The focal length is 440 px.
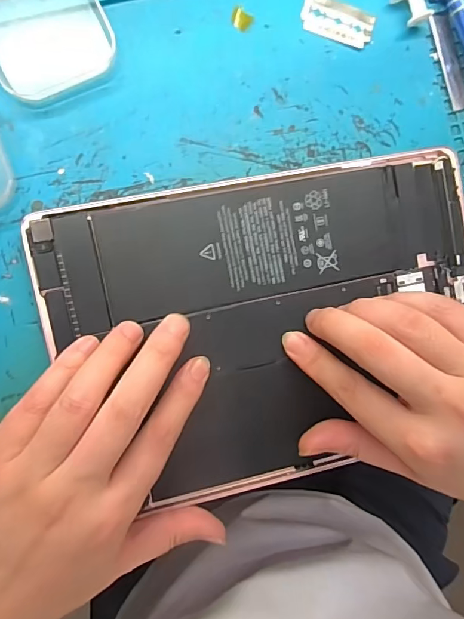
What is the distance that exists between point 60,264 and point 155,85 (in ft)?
0.368

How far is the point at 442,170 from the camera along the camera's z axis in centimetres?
25.7

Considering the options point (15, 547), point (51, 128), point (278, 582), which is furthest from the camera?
point (278, 582)

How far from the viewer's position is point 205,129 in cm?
24.6

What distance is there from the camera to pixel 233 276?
0.246 meters

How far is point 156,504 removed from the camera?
24.9cm

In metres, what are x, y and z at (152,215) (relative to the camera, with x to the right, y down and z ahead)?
(-0.043, -0.052, 0.238)

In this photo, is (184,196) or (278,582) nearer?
(184,196)

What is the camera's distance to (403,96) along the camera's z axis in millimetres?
259

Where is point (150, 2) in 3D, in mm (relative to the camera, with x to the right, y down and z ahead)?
(-44, -168, 237)

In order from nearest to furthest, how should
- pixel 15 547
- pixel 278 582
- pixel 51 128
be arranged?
1. pixel 15 547
2. pixel 51 128
3. pixel 278 582

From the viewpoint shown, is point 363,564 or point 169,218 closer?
point 169,218

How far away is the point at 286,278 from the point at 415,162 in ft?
0.341

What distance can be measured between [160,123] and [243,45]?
65 mm

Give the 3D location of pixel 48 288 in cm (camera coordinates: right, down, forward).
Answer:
(-9.7, -1.1, 23.2)

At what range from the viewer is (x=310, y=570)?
32.8 cm

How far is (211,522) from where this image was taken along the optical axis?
0.797ft

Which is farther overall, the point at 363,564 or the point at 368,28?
the point at 363,564

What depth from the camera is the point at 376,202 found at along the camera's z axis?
0.255 m

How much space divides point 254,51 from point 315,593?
360mm

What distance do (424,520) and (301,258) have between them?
0.430 meters

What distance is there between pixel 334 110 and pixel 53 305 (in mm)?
194

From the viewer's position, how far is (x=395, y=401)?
212 millimetres
